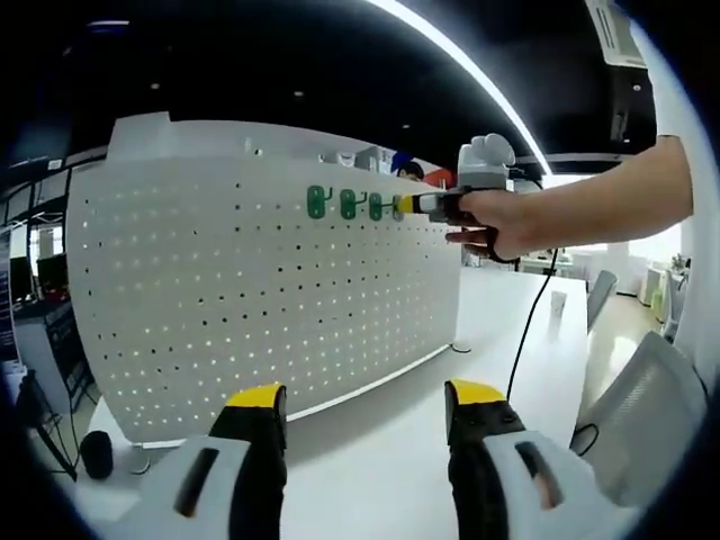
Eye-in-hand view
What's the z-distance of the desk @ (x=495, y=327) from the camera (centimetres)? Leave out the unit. 63.8
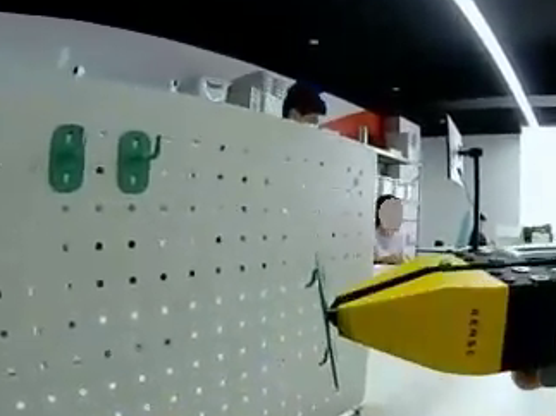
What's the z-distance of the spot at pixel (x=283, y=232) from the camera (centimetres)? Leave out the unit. 35.2
